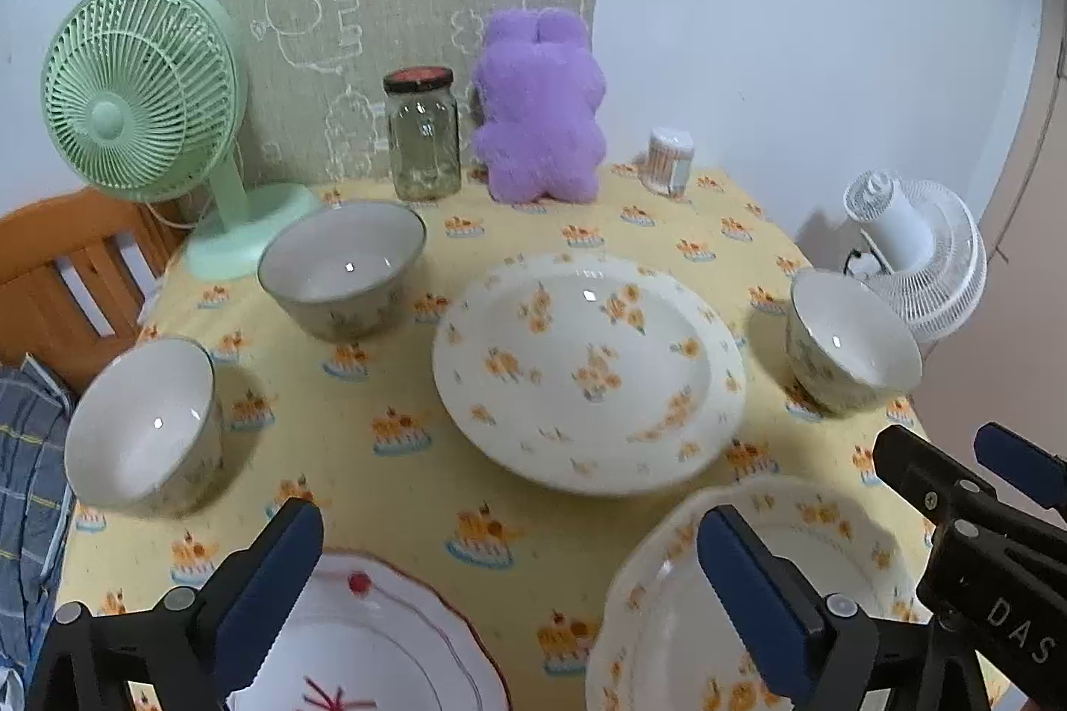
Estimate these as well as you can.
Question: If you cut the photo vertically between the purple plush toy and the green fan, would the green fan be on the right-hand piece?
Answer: no

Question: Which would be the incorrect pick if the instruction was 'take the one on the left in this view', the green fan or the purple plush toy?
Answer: the purple plush toy

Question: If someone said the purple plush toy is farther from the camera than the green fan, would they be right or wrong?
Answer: right

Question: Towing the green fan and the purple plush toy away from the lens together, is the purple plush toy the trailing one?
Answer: no

